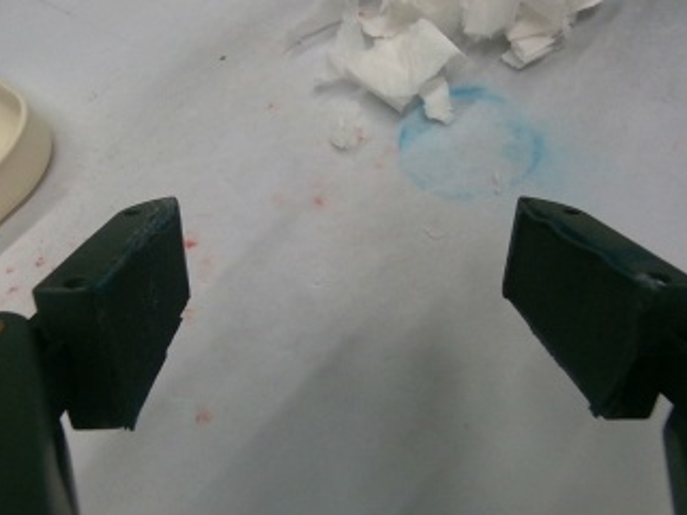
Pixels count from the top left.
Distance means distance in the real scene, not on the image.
The Euclidean distance from the point at (539,269) to the point at (666,344) measures 2.5 cm.
Seen from the camera, the point at (666,344) lies at a depth of 7.3 cm.
Of the point at (539,269) and the point at (320,116), the camera is closer to the point at (539,269).
The scene depth at the point at (645,389) is 7.7 cm.
Along the optical axis, the point at (333,258) is offset behind the point at (589,310) by 6.1 cm.
